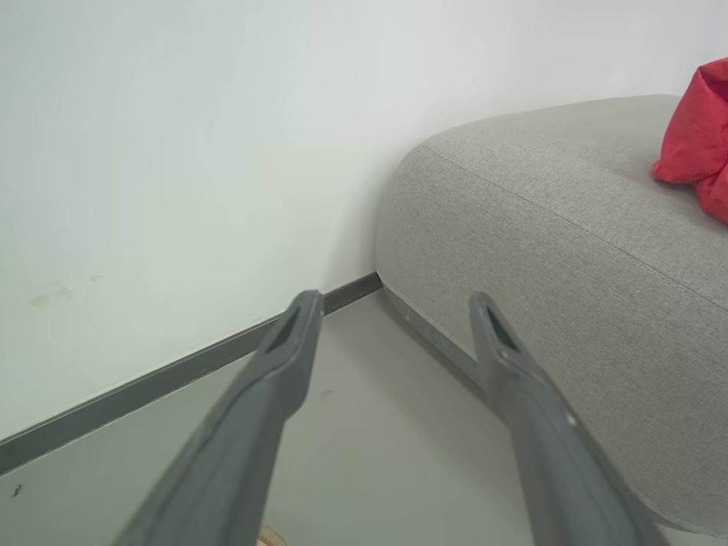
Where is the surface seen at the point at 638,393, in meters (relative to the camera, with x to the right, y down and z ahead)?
(0.258, 0.113, 0.316)

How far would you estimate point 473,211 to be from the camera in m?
0.411

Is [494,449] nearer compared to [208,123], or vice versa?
[208,123]

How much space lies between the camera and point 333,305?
66.2cm

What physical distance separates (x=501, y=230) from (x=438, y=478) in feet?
1.059

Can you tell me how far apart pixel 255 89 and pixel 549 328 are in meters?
0.394

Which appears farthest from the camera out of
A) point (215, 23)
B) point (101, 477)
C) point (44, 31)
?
point (101, 477)

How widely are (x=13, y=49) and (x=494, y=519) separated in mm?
637

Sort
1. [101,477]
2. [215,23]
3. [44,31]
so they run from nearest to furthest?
[44,31], [215,23], [101,477]

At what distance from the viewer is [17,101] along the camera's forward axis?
11.31 inches

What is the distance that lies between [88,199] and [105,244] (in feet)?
0.165

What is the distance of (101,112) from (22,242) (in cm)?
13.6

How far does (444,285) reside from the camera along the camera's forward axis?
465 millimetres

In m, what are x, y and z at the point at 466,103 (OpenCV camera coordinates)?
(0.168, -0.275, 0.594)

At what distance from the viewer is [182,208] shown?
1.352 ft

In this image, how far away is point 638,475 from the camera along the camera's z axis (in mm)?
335

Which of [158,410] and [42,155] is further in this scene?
[158,410]

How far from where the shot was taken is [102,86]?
1.035ft

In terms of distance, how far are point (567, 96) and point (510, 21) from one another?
0.312 m

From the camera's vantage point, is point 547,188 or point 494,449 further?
point 494,449

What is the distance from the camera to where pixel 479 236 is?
40.7 centimetres

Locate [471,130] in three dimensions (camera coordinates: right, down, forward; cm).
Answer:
(14.4, -19.1, 48.8)

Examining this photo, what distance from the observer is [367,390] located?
0.546 m
